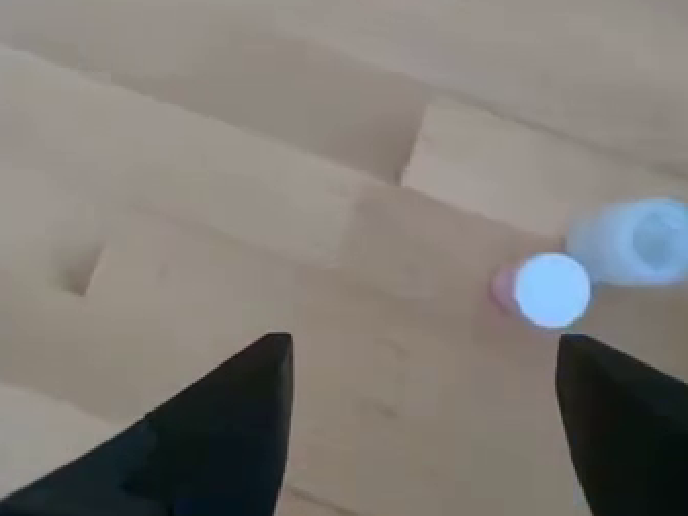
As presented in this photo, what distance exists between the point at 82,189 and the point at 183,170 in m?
0.047

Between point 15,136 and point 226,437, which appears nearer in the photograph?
point 226,437

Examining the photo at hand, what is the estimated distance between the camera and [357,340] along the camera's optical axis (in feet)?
0.972

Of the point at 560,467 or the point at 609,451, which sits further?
the point at 560,467

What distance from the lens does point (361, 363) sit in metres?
0.296

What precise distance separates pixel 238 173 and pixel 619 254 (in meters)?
0.165

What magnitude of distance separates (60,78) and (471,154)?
19.1 cm

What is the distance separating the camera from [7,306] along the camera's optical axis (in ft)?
1.005

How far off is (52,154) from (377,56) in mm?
155

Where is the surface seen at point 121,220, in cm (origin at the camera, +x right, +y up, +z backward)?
(-10.0, 1.7, -30.4)

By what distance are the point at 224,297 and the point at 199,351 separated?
0.085 feet

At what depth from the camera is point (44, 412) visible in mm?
304

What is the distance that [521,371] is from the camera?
0.291 m

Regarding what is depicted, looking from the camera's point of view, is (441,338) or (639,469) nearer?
(639,469)

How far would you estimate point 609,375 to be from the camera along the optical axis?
0.087 m

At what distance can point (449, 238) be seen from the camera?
295mm

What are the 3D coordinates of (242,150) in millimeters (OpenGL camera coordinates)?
(-45, 49, -301)

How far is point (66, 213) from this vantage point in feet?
1.002

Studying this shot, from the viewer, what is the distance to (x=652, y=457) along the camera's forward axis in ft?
0.256

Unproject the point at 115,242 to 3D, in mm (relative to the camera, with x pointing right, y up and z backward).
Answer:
(-102, 7, -304)

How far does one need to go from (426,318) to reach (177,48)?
6.57 inches
